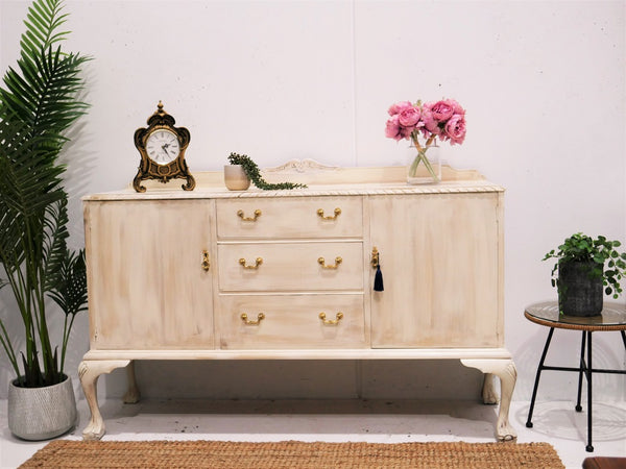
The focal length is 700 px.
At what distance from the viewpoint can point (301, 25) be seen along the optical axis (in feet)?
10.1

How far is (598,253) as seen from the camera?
8.93 feet

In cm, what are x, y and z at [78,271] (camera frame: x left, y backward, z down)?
(102, -303, 16)

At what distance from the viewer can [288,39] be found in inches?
122

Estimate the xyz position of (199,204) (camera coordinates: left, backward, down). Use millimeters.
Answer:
(441, -2719, -116)

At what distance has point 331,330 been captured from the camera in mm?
2725

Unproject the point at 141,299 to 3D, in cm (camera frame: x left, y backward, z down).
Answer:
(68, -277, 26)

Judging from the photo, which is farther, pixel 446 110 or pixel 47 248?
pixel 47 248

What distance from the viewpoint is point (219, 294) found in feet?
8.98

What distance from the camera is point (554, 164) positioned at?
3.07 metres

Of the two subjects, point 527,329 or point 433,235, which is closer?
point 433,235

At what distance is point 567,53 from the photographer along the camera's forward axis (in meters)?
3.01

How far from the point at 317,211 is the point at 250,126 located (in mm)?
691

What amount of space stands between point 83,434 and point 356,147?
66.1 inches

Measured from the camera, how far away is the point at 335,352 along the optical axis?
8.94 ft

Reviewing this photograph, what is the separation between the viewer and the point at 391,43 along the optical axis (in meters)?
3.07

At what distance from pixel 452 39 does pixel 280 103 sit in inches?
31.8

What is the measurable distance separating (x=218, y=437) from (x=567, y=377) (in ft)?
5.20

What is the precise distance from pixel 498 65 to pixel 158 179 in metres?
1.55

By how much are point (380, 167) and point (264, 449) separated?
4.22 feet
